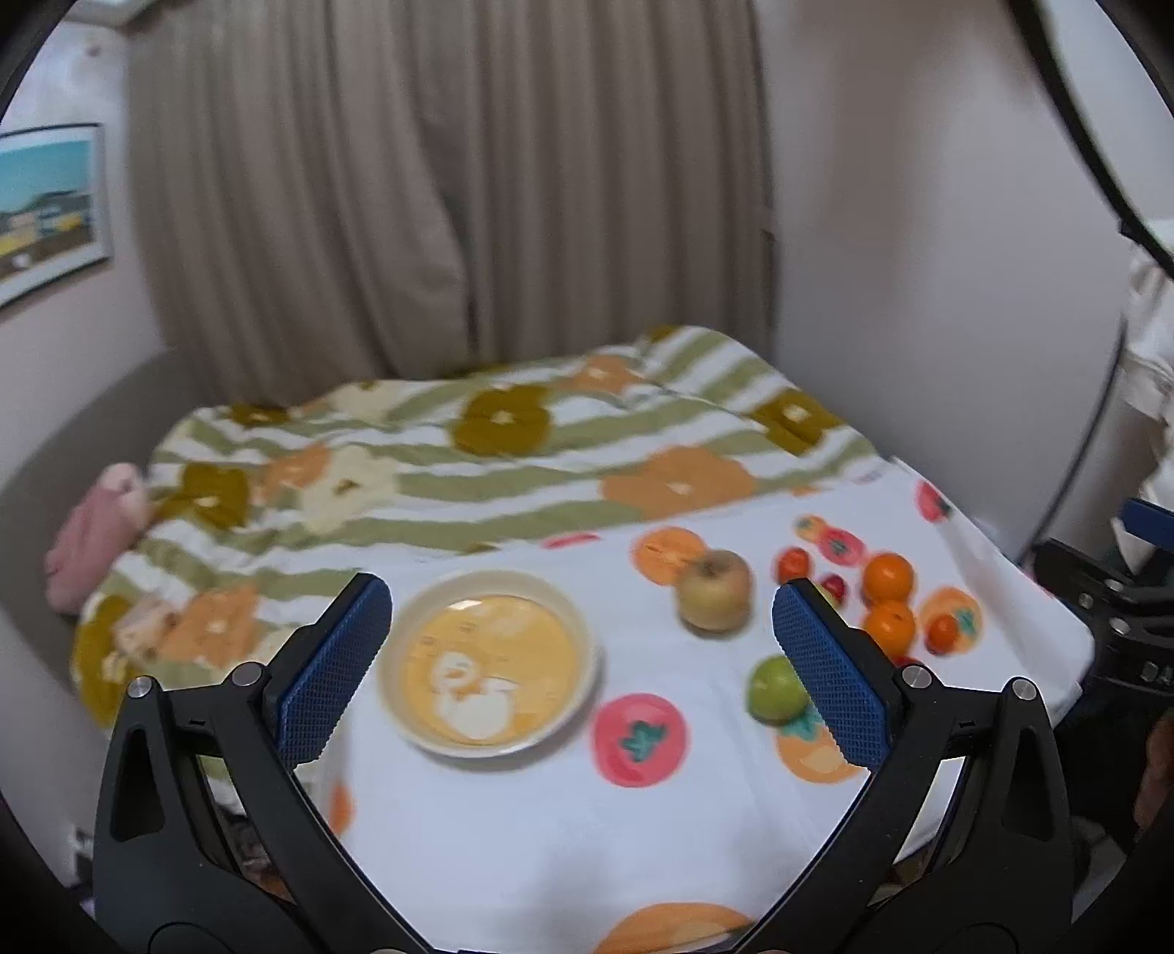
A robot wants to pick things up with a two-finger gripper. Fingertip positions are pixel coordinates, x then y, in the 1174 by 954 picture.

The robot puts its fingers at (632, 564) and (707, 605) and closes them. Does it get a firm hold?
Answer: No

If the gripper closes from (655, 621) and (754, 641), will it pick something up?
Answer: No

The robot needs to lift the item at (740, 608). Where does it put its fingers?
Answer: [[665, 589], [762, 602]]

